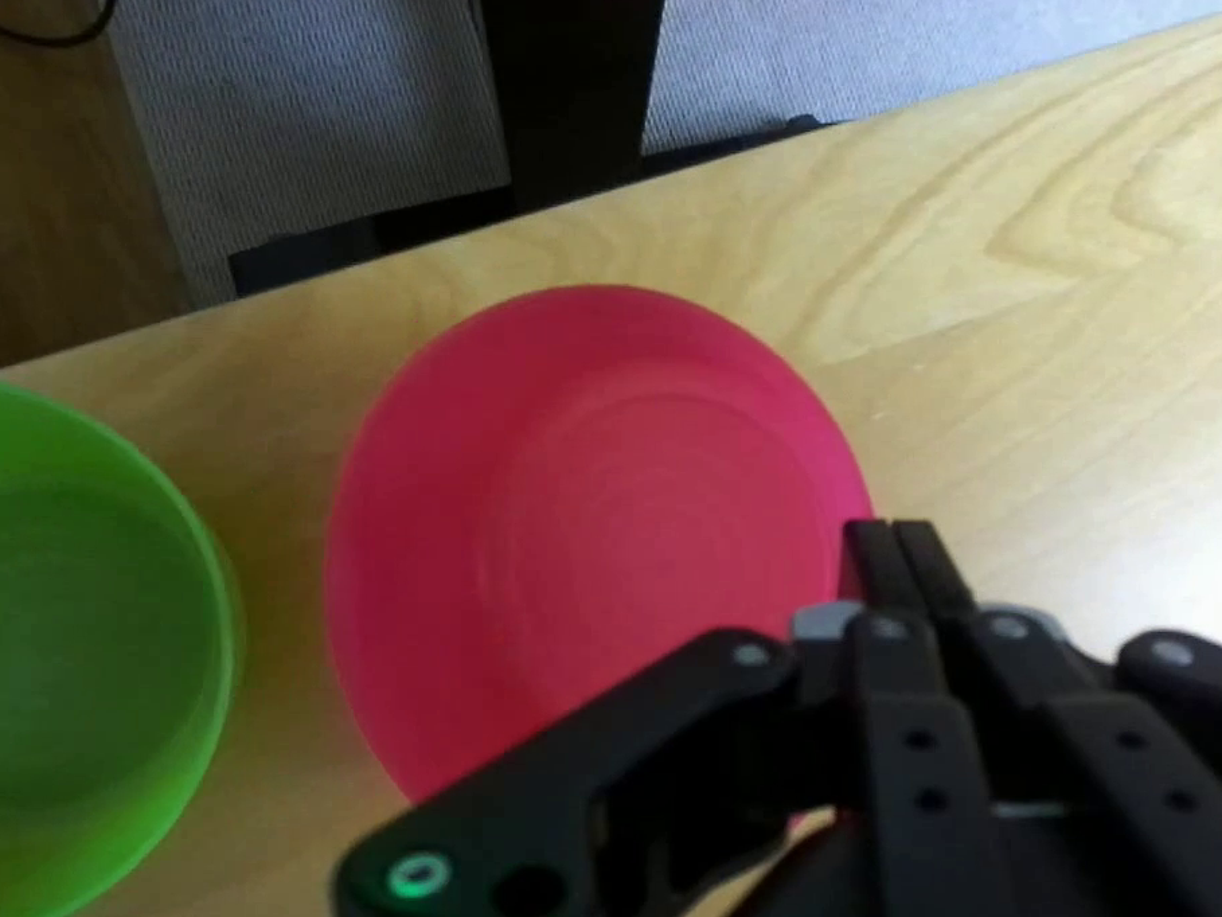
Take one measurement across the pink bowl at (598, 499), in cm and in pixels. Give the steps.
Real size ≈ 9.8 cm
Edges: (326, 613), (809, 391)
Apparent size = √((809 − 326)² + (613 − 391)²) = 532 px
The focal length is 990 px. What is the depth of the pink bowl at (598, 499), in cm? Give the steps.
Depth = focal length × real size / apparent size = 990 × 9.8 / 532 = 18.2 cm
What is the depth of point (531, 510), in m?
0.198
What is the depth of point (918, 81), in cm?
108.7
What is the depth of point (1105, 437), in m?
0.288
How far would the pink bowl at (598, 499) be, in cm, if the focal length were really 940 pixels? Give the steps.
Depth = focal length × real size / apparent size = 940 × 9.8 / 532 = 17.3 cm
